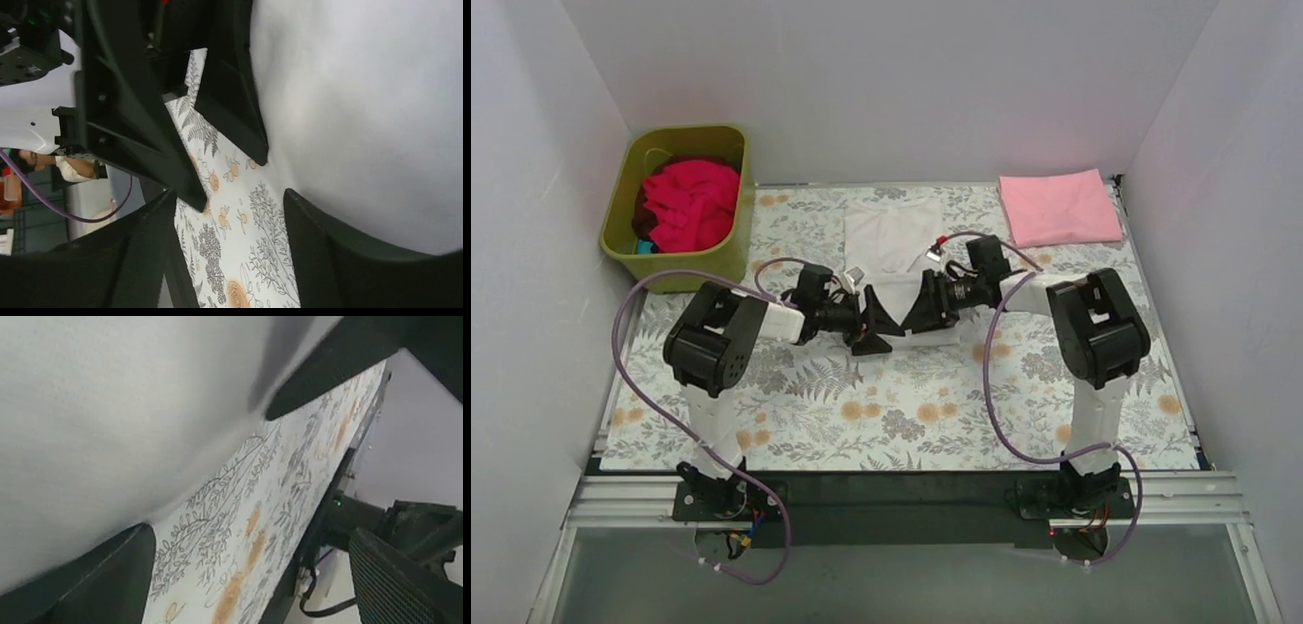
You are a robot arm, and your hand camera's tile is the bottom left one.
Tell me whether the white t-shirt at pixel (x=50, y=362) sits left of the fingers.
Yes
